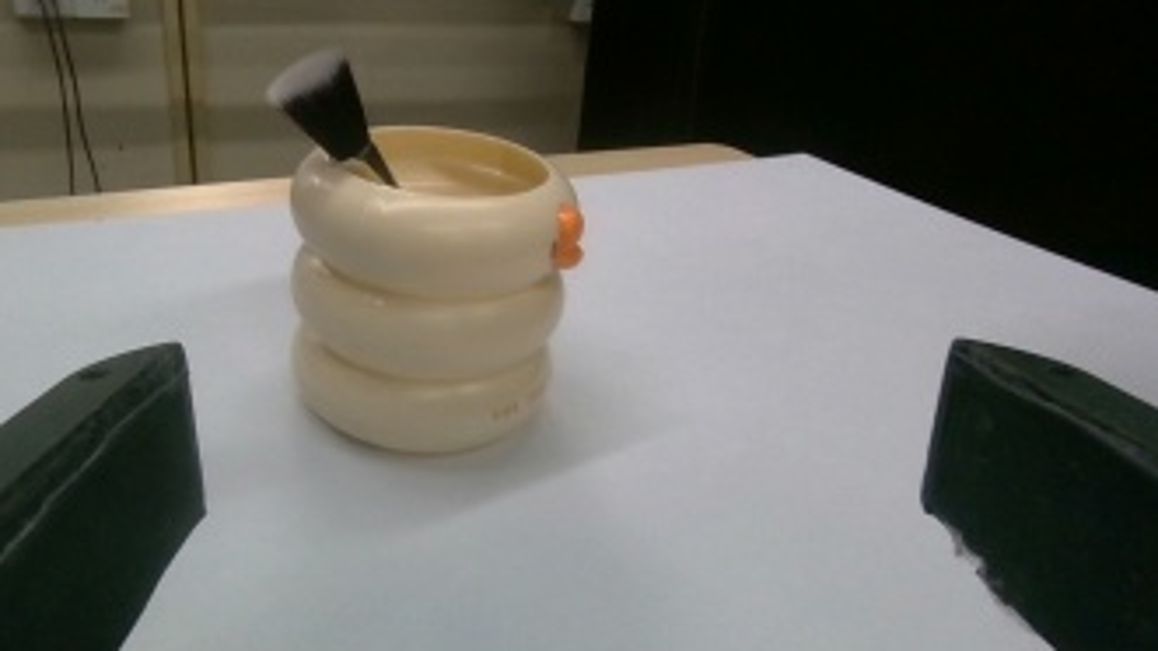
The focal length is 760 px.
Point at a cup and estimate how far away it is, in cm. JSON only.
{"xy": [432, 257], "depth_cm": 23.5}
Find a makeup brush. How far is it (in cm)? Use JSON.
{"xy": [313, 89], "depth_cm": 22.8}
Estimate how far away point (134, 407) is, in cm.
7.7
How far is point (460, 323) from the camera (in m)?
0.250
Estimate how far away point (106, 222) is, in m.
0.418
